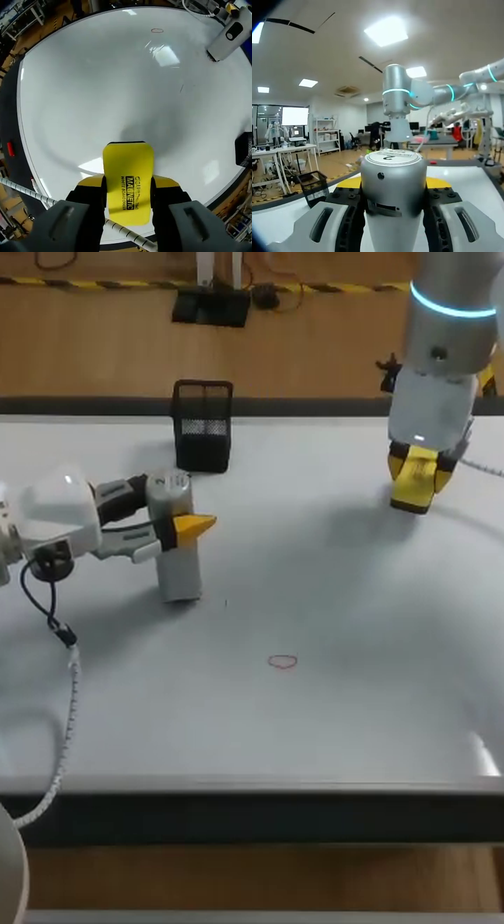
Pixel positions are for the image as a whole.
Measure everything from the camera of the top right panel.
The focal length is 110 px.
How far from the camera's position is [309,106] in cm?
449.5

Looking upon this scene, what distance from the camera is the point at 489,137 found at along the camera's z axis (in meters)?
1.25

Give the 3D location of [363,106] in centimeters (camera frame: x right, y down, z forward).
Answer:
(-90.0, -115.6, 648.8)

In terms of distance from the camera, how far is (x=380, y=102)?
598.4 cm

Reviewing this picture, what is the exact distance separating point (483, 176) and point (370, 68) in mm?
3180

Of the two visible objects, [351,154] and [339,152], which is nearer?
[351,154]

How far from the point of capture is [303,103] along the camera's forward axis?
4761mm

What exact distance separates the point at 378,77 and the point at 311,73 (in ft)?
6.95

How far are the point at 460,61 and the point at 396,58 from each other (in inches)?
66.78

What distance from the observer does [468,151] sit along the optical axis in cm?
292.4

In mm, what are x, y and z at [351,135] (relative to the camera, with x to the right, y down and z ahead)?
(-1358, 493, 5674)

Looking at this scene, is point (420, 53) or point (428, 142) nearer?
point (428, 142)

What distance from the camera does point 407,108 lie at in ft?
1.21

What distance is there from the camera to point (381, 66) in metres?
2.68

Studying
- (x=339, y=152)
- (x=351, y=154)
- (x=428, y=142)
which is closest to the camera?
(x=428, y=142)

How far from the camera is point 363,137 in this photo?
5.94 metres

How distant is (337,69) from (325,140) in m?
2.93
